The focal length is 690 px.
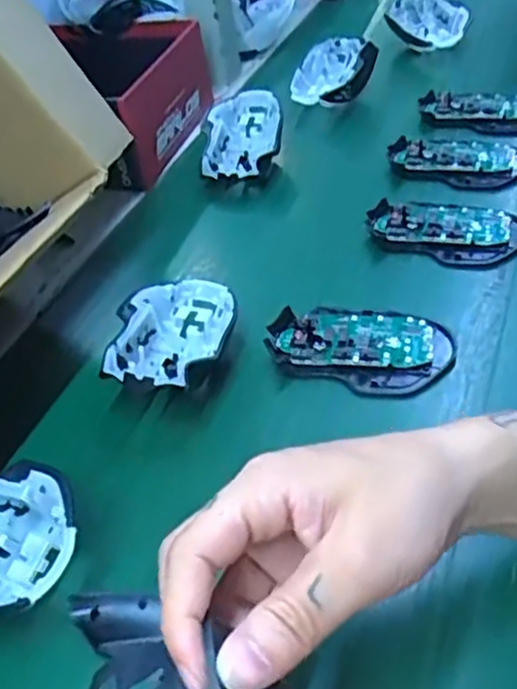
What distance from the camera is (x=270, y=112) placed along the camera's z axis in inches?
25.13

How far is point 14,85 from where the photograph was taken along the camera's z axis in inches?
15.98

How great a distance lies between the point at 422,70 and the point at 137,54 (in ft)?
1.047

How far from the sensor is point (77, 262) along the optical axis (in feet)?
1.857

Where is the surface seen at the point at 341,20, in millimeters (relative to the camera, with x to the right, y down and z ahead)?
(108, -422, 892)

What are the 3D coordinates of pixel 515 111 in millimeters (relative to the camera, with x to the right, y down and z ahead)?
(242, -219, 644)

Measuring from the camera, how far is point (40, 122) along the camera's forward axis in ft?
1.375

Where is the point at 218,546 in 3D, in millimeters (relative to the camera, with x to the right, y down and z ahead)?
(-14, 69, 236)

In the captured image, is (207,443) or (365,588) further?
(207,443)

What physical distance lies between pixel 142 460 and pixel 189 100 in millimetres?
417

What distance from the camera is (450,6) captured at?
2.536 ft

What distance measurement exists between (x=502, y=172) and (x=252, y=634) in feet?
1.547

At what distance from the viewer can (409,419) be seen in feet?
1.354

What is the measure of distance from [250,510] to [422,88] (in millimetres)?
680

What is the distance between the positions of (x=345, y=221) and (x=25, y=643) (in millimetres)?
433

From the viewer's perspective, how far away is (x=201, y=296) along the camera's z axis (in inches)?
18.96

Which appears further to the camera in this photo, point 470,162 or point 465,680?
point 470,162

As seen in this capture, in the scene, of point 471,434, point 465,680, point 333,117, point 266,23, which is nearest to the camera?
point 471,434

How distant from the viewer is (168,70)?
2.201ft

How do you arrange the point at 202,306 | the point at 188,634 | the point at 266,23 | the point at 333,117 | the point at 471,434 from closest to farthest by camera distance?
the point at 188,634, the point at 471,434, the point at 202,306, the point at 333,117, the point at 266,23

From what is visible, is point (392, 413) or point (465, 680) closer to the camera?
point (465, 680)

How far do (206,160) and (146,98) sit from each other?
0.269ft

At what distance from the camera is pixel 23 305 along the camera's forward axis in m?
0.543
